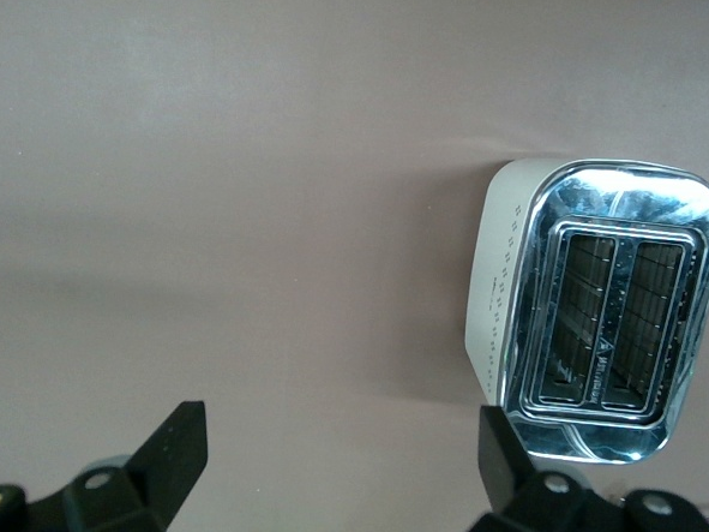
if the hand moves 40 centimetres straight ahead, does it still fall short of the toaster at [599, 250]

No.

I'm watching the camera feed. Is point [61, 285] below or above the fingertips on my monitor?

Above.

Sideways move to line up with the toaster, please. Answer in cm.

18.6 centimetres to the right.

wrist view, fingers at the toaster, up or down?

Up.

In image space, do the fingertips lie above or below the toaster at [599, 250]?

Below.

